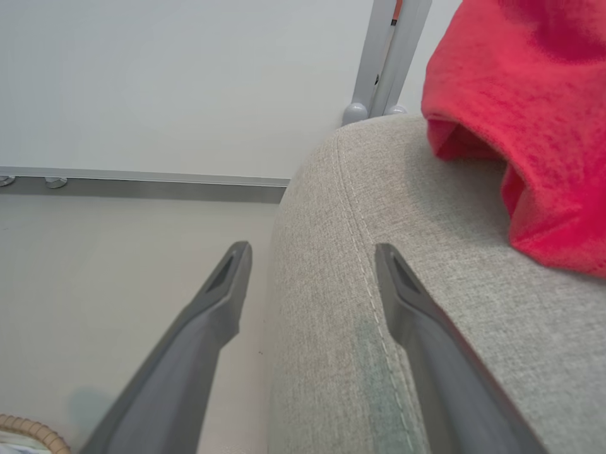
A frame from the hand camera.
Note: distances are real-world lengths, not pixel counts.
What is the direct line distance between the point at 384,394 and the point at 103,282? A rough figure will do. Write numbers in words. -> Fifty-four centimetres
What's the depth to the point at 492,212? A rough figure will do. Write numbers in words. -> Fifteen centimetres
In this picture, how far from the camera is the point at 86,43? A rough figure will do. Write numbers in words. -> Forty-four centimetres
I want to know how far the point at 247,229 is from the camera. A rough figure will do. Write numbers in words. -> Sixty-four centimetres
How far does the camera sit from the point at 338,314? A rough figure will do. Write numbers in words. -> Fifteen centimetres
If I'm looking through this camera, how far away is the point at 228,317? A rough figure will do. Write numbers in words. -> Eight centimetres
Pick the farther one: the point at 103,282 or the point at 384,394. -> The point at 103,282
